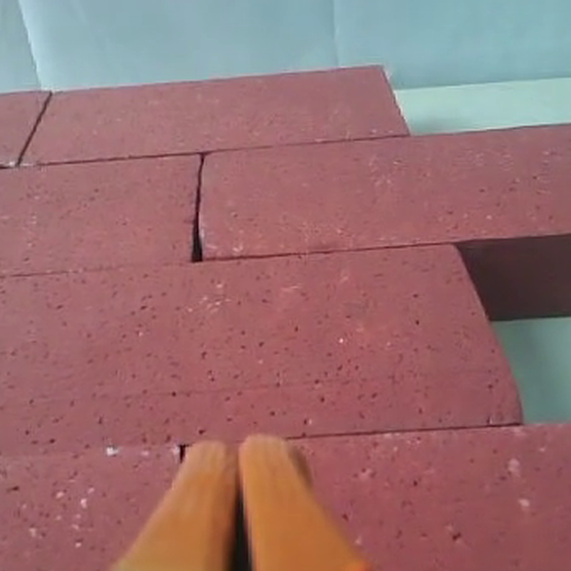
Input: How much lateral travel brings the tool tip in line with the front-row brick near (359, 341)?
Output: Right by 5.0 cm.
Input: How deep is the laid brick near (563, 225) relative to the fingertips, in the gripper's pointing direction?
Output: ~27.5 cm.
Input: How far ahead of the fingertips, in the direction they point, is the front-row brick near (359, 341)?
Output: ~20.4 cm.
Input: Which way to the laid brick near (563, 225) from the tool tip, left or right?
Output: Right.
